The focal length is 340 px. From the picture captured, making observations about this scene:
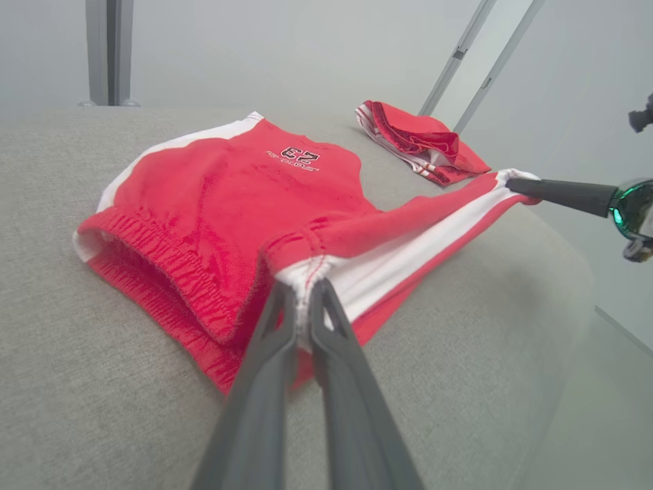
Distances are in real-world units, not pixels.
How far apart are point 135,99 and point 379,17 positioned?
60.2cm

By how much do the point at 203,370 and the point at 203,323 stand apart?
0.89 inches

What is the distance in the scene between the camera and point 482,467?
0.201 meters

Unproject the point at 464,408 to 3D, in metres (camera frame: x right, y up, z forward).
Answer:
(0.093, -0.110, 0.225)

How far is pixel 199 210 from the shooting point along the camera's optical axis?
22.4cm

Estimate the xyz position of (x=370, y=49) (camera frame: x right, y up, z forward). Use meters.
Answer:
(0.114, 0.503, 0.900)

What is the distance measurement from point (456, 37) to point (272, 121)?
90.9cm

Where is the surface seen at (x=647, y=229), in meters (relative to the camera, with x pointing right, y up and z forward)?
(0.222, 0.011, 0.236)

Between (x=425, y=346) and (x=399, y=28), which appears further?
(x=399, y=28)

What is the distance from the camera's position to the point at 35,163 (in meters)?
0.227

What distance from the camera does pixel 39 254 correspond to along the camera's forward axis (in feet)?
0.569

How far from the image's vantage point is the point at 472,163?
526 millimetres

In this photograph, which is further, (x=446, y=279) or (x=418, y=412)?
(x=446, y=279)

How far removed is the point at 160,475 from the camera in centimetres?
12.7

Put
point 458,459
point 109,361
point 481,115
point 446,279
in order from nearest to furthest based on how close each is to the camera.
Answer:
1. point 109,361
2. point 458,459
3. point 446,279
4. point 481,115

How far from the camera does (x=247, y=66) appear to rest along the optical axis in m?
0.729

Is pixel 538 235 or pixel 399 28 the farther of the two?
pixel 399 28

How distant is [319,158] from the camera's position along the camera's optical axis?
0.366 metres

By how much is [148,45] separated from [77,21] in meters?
0.112

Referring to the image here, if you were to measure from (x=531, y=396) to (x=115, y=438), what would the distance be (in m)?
0.287

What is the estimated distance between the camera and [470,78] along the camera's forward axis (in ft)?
3.759

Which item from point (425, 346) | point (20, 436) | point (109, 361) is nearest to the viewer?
point (20, 436)

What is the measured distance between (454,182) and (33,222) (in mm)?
470
